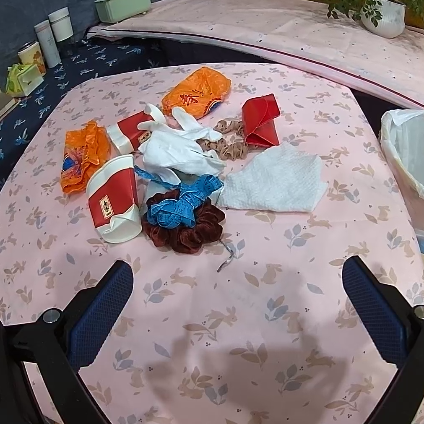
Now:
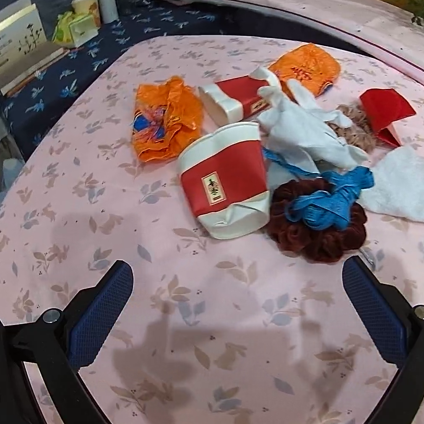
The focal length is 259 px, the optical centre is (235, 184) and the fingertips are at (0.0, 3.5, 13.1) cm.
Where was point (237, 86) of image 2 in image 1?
[130, 123]
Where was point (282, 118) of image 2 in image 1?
[147, 147]
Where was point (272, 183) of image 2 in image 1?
[151, 198]
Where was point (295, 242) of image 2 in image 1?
[157, 239]
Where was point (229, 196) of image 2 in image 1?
[114, 211]
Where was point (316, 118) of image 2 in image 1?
[185, 139]
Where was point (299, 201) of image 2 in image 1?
[152, 208]
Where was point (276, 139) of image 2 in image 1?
[146, 164]
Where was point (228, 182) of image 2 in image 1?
[113, 201]
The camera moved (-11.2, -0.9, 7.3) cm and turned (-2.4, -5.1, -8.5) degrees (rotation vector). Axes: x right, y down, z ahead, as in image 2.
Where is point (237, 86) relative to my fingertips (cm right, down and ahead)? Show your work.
In image 1: (130, 123)
Lens distortion: too large to triangulate
Estimated depth: about 30.5 cm
Right of the camera: about 0.2 cm
Down from the camera: about -12.1 cm
From the fingertips = (right, down, depth) - fingertips = (0.2, -12.1, 30.5) - (0.0, 3.5, 13.1) = (0.2, -15.6, 17.4) cm
If I closed now, would that point be between the fingertips? no
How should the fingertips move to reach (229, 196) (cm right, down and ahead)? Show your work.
In image 1: (114, 211)
Lens distortion: too large to triangulate
Estimated depth: about 21.6 cm
Right of the camera = (x - centre x) * depth / focal length = (229 - 235) * 21.6 / 259 = -0.5 cm
Down from the camera = (y - centre y) * depth / focal length = (196 - 184) * 21.6 / 259 = 1.0 cm
From the fingertips = (right, down, depth) - fingertips = (-0.5, 1.0, 21.6) - (0.0, 3.5, 13.1) = (-0.5, -2.5, 8.5) cm
If I closed now, would that point be between the fingertips? no
